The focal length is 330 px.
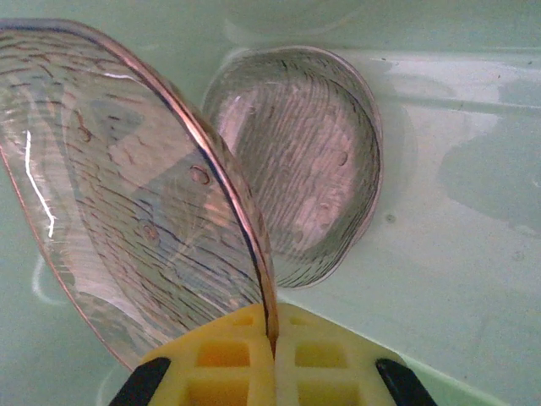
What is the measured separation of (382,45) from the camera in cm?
19.5

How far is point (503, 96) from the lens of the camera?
168 millimetres

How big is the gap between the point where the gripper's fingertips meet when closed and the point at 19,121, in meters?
0.14

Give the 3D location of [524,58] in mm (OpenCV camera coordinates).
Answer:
(124, -70, 160)

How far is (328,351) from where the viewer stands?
0.07 metres

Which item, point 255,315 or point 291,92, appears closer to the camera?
point 255,315

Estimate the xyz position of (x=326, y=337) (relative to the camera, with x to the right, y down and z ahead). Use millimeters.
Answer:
(13, 29, 72)

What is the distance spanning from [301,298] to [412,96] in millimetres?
173

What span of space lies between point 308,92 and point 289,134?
0.03m

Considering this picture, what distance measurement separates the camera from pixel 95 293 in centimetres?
17.1

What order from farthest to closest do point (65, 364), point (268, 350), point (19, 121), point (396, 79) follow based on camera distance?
point (65, 364)
point (396, 79)
point (19, 121)
point (268, 350)

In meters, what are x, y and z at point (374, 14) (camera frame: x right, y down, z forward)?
(0.062, -0.111, 0.194)

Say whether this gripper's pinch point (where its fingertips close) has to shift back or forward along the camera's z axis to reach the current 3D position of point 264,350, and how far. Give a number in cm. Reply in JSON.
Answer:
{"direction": "back", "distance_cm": 2.7}

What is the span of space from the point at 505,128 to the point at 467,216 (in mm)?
51

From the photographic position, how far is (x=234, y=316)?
0.08 meters

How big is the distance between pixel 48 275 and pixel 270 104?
0.18m

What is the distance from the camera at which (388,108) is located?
0.661 ft

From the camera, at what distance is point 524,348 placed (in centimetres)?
18.9

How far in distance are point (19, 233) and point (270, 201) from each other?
16.1 centimetres

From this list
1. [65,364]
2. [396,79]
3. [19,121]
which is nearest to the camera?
[19,121]

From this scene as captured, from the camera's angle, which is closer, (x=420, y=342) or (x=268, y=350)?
(x=268, y=350)

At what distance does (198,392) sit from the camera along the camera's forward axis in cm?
6.0

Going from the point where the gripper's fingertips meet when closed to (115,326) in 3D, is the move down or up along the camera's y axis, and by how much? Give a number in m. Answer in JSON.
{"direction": "down", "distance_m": 0.029}

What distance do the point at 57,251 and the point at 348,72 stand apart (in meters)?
0.19

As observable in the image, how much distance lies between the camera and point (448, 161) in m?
0.19

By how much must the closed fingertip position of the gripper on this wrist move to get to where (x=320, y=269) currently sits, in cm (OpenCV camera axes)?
(3.8, 1.6, 15.6)

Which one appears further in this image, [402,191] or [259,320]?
[402,191]
